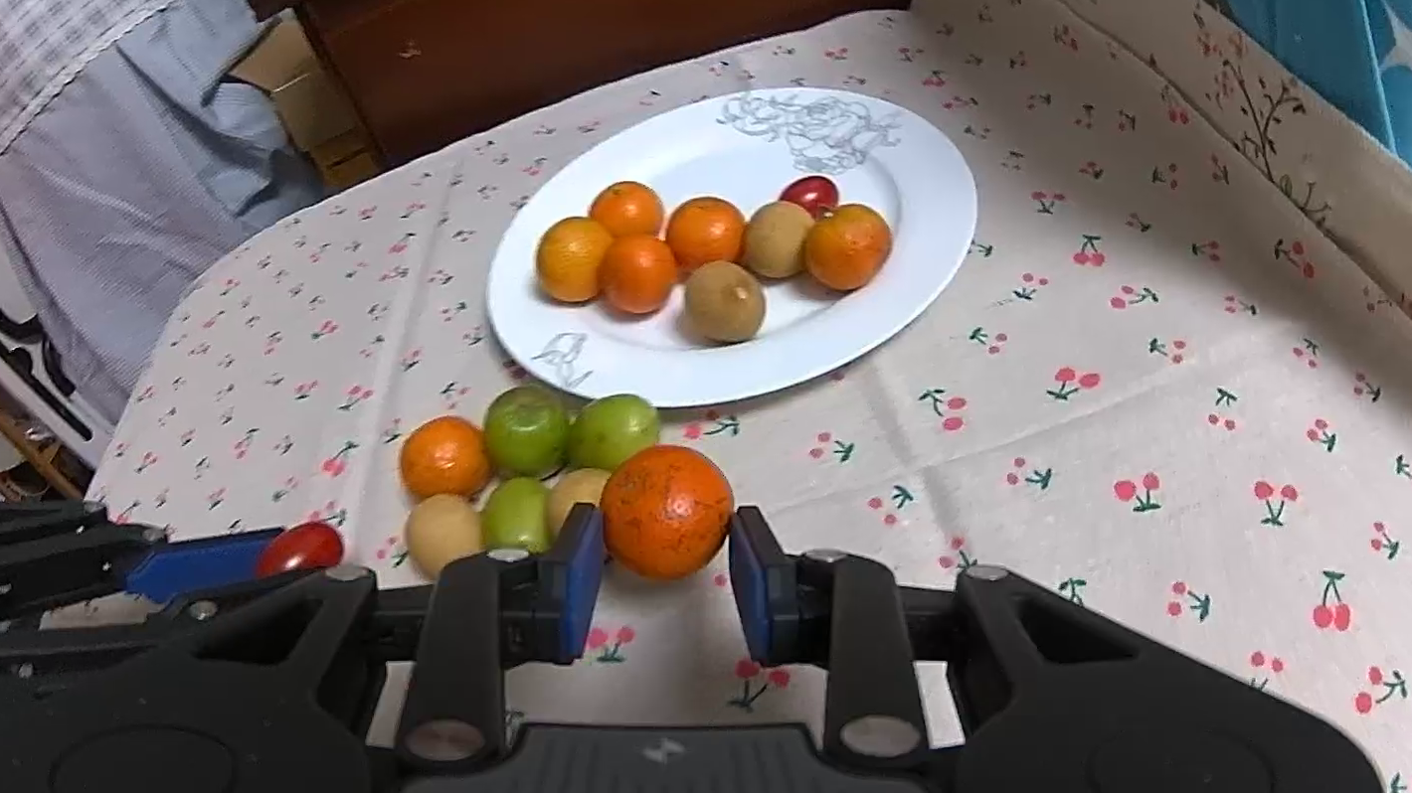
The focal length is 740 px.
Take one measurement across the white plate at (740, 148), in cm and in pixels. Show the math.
Actual span: about 20.0 cm
Edges: (492, 323), (969, 173)
Apparent span = sqrt((969 - 492)^2 + (323 - 173)^2) = 500 px
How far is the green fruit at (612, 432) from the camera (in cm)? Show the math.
Actual span: about 2.7 cm
Edges: (571, 432), (659, 432)
Apparent span = 659 - 571 = 88 px
Distance from the camera = focal length * actual span / apparent span = 740 * 2.7 / 88 = 22.7 cm
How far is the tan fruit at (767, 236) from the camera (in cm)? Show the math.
Actual span: about 2.2 cm
Edges: (745, 231), (804, 246)
Apparent span = sqrt((804 - 745)^2 + (246 - 231)^2) = 61 px
Distance from the camera = focal length * actual span / apparent span = 740 * 2.2 / 61 = 26.7 cm
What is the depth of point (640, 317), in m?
0.282
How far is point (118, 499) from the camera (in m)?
0.317
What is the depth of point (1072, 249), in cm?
24.3
